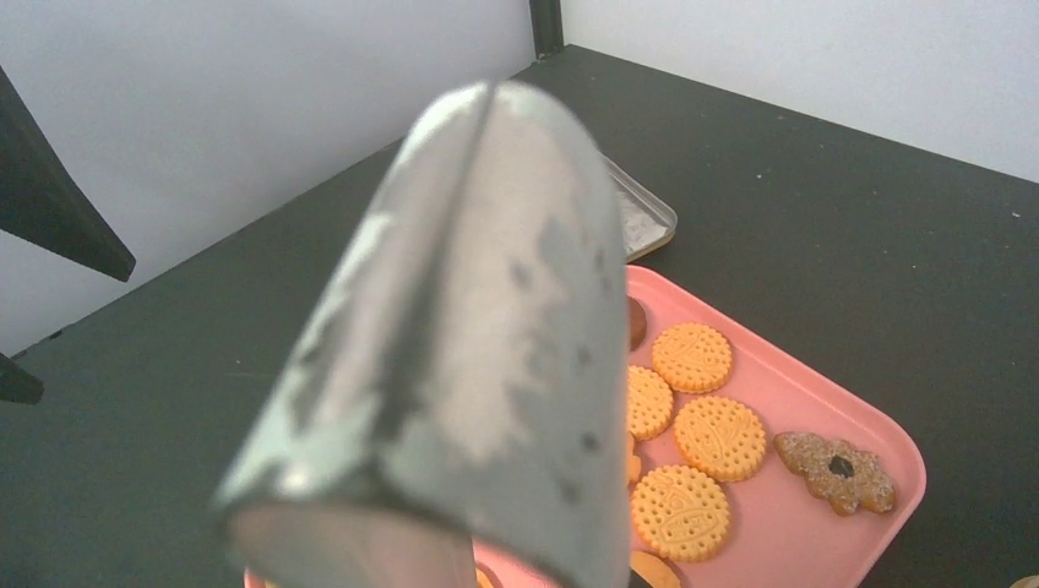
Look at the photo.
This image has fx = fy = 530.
Question: Measuring x from the photo's centre, increasing to the left, is the pink tray at (795,545)'s horizontal error negative or positive?
Answer: Negative

Question: Suppose the pink tray at (795,545) gets bumped leftward in the photo. Does that move it toward the centre?
Answer: Yes

